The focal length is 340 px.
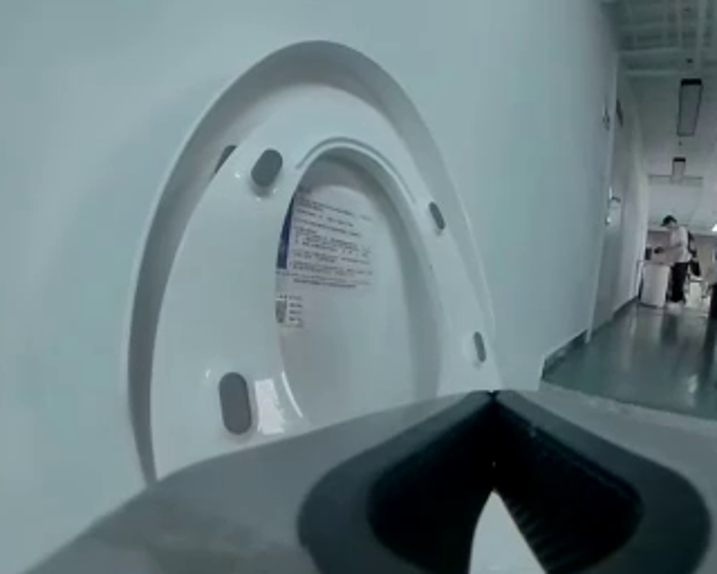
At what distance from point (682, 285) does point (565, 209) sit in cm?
468.2

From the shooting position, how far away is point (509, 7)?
64.2cm

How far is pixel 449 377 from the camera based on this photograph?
1.254 feet

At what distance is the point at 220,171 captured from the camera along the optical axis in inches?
10.15

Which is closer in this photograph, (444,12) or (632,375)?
(444,12)

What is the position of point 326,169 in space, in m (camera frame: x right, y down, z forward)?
(-0.041, -0.131, 0.380)

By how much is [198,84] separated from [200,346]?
0.267 m

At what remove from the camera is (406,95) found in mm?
411

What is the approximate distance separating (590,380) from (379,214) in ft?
4.425

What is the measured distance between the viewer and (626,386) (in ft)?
3.723

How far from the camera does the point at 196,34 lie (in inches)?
11.90

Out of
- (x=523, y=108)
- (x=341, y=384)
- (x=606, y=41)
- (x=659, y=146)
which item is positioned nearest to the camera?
(x=341, y=384)

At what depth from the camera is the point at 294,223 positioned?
358 mm

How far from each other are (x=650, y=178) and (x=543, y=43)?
4.957 meters

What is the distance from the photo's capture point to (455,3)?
52.2 centimetres

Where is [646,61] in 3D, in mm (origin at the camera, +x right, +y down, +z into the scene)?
(2250, -1823, 1668)

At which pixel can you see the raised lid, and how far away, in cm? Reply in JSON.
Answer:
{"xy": [314, 288], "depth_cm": 37.3}

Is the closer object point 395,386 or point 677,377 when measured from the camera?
point 395,386
